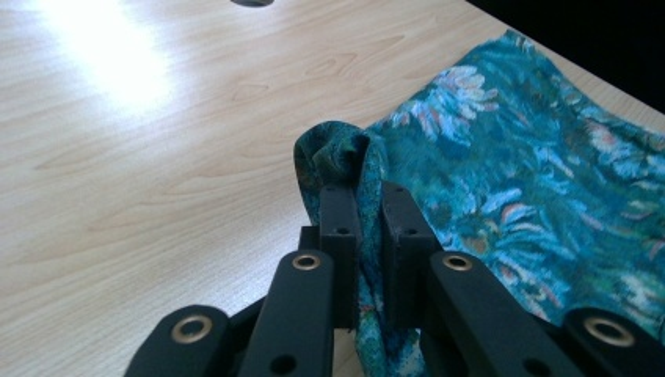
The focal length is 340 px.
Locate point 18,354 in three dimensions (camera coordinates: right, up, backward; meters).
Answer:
(-0.130, -0.068, -0.140)

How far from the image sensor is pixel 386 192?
0.105 meters

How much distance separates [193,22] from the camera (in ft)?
1.006

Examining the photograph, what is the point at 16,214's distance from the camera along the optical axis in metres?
0.175

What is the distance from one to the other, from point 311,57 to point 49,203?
8.68 inches

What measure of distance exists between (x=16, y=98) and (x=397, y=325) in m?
0.278

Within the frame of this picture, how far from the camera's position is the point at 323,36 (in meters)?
0.328

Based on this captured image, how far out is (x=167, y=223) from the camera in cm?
18.6

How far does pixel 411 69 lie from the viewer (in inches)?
12.53

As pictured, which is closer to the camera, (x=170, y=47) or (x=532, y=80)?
(x=170, y=47)

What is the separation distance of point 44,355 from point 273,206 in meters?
0.121

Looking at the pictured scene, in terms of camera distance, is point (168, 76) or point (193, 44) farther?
point (193, 44)

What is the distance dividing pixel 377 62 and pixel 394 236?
0.271 meters

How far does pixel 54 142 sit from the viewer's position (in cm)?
20.5

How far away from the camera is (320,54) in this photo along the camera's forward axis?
309mm

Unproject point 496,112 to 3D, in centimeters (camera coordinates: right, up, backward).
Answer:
(14.0, 6.5, -28.9)

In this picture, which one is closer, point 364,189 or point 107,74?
point 364,189
